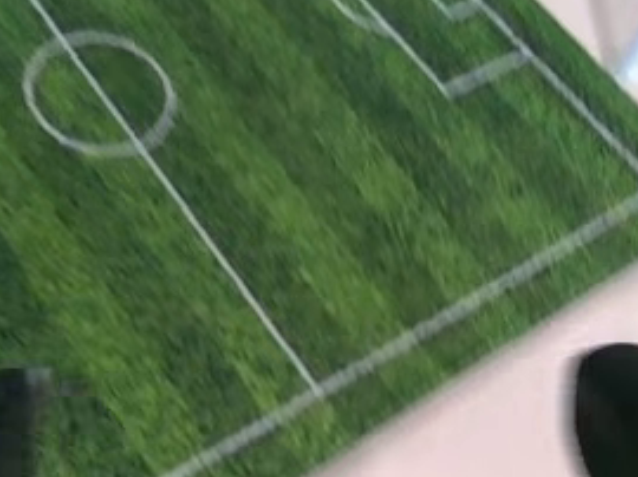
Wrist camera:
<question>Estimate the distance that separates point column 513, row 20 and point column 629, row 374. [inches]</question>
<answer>They're about 7.0 in apart.</answer>
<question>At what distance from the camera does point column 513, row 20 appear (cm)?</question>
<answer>It's 25.5 cm away.</answer>
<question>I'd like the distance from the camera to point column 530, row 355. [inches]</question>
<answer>Around 7.9 in.</answer>
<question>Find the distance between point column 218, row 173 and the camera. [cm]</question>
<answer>Roughly 21.0 cm from the viewpoint.</answer>
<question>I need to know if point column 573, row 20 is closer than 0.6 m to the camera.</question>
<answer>Yes</answer>
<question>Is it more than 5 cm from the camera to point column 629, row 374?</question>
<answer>Yes</answer>
